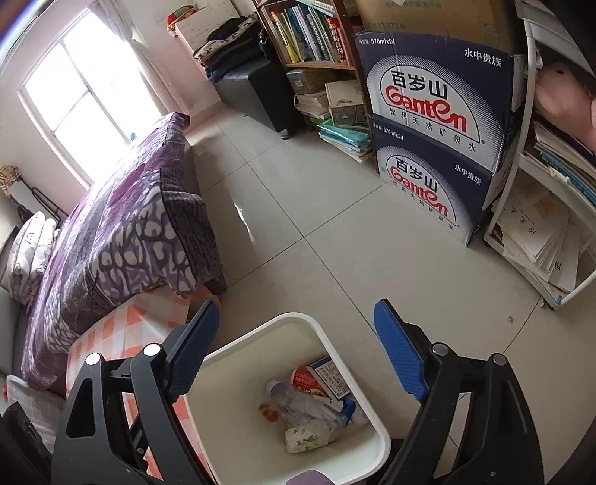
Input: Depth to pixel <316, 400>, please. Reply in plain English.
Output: Approximately 37.3 cm.
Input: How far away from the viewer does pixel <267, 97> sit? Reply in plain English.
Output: Depth: 83.6 cm.
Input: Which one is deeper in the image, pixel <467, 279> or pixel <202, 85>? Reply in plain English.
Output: Pixel <202, 85>.
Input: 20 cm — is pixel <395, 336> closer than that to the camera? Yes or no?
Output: yes
